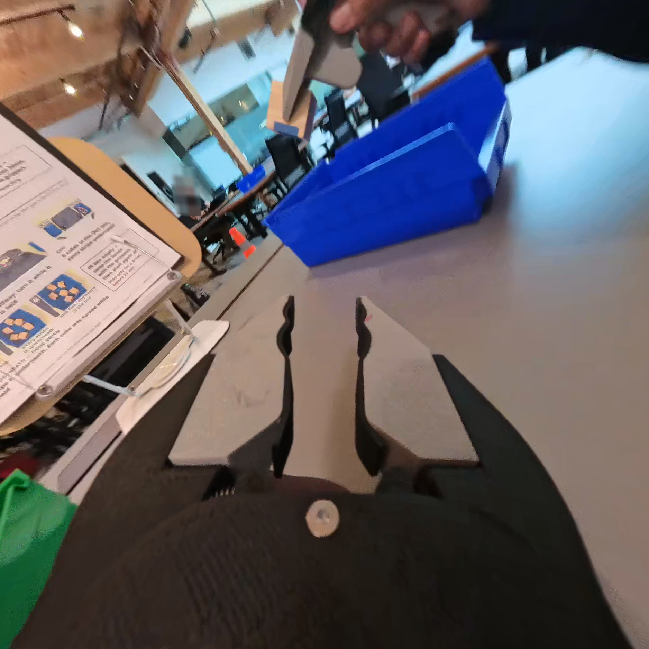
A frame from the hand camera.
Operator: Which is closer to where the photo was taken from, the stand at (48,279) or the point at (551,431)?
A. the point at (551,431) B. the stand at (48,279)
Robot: A
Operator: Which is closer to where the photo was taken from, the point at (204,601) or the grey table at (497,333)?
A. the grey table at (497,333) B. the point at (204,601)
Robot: B
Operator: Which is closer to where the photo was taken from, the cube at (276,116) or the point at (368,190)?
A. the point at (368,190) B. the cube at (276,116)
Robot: B
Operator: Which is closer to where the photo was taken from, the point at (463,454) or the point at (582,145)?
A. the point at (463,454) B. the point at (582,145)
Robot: A
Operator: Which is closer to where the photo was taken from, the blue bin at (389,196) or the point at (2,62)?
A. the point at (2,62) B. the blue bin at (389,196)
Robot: B
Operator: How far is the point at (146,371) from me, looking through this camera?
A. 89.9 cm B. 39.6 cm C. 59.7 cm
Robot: C
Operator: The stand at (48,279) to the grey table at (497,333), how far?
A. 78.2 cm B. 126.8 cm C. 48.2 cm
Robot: C
